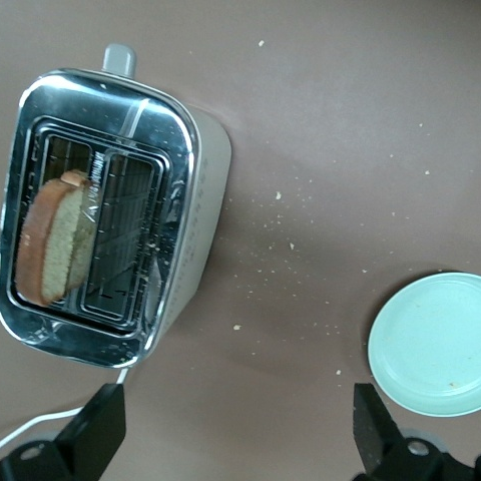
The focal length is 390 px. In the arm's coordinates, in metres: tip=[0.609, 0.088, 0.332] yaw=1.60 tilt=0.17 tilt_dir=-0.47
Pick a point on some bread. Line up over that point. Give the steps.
Bread: pixel (57, 232)
Going straight down, the gripper lands at: (279, 230)
Error right in the image ≈ -0.154 m
Error up in the image ≈ 0.043 m
Image right, in the arm's axes = (cos(yaw), sin(yaw)) = (cos(1.60), sin(1.60)) = (-0.029, 1.000)
Image up, in the arm's axes = (-sin(yaw), cos(yaw)) = (-1.000, -0.029)
Move = error right * image right + error up * image up = -0.154 * (-0.029, 1.000) + 0.043 * (-1.000, -0.029) = (-0.039, -0.155) m
New position = tip + move = (0.609, 0.088) + (-0.039, -0.155) = (0.570, -0.067) m
Distance to move = sqrt((-0.039)^2 + (-0.155)^2) = 0.160 m
Lined up before moving (within 0.02 m)? 0.160 >= 0.02, so no
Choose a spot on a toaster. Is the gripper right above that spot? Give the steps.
Toaster: pixel (153, 154)
Going straight down, the gripper lands at: (279, 230)
Error right in the image ≈ -0.088 m
Error up in the image ≈ 0.097 m
Image right, in the arm's axes = (cos(yaw), sin(yaw)) = (cos(1.60), sin(1.60)) = (-0.029, 1.000)
Image up, in the arm's axes = (-sin(yaw), cos(yaw)) = (-1.000, -0.029)
Move = error right * image right + error up * image up = -0.088 * (-0.029, 1.000) + 0.097 * (-1.000, -0.029) = (-0.094, -0.091) m
New position = tip + move = (0.609, 0.088) + (-0.094, -0.091) = (0.515, -0.003) m
Distance to move = sqrt((-0.094)^2 + (-0.091)^2) = 0.131 m
Lined up (within 0.02 m)? 0.131 >= 0.02, so no
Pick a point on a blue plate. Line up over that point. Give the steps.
Blue plate: pixel (449, 341)
Going straight down, the gripper lands at: (279, 230)
Error right in the image ≈ 0.222 m
Error up in the image ≈ -0.147 m
Image right, in the arm's axes = (cos(yaw), sin(yaw)) = (cos(1.60), sin(1.60)) = (-0.029, 1.000)
Image up, in the arm's axes = (-sin(yaw), cos(yaw)) = (-1.000, -0.029)
Move = error right * image right + error up * image up = 0.222 * (-0.029, 1.000) + (-0.147) * (-1.000, -0.029) = (0.141, 0.226) m
New position = tip + move = (0.609, 0.088) + (0.141, 0.226) = (0.750, 0.314) m
Distance to move = sqrt(0.141^2 + 0.226^2) = 0.266 m
Lined up before moving (within 0.02 m)? 0.266 >= 0.02, so no
